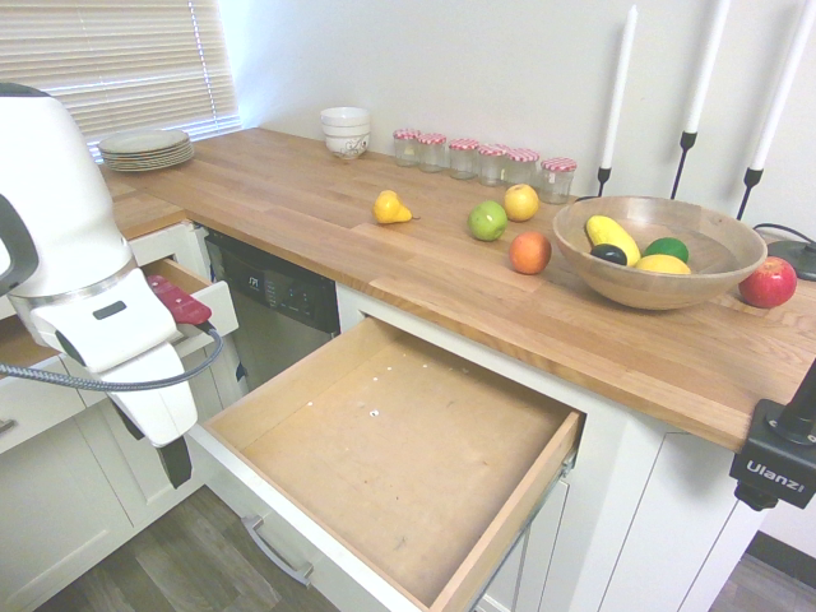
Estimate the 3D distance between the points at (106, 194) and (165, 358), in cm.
12.9
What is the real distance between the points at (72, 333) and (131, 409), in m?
0.07
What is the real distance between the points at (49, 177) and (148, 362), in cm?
13.9
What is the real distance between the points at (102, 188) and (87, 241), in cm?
4.1
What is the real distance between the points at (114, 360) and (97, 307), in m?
0.05
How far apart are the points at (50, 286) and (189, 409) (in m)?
0.13
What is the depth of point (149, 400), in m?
0.36
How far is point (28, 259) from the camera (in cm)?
31.4
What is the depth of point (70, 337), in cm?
34.2
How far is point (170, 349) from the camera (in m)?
0.38
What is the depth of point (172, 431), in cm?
38.4
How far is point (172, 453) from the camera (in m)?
0.45
